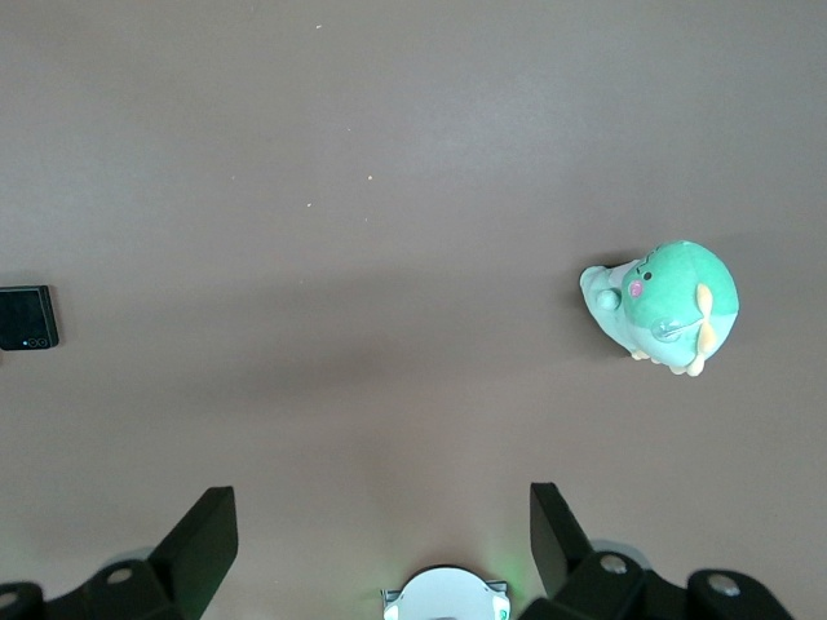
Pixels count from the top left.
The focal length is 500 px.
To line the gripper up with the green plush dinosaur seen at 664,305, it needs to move 25 cm right.
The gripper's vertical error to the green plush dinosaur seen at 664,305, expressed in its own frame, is 3 cm up.
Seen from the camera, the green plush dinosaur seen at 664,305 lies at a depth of 47 cm.
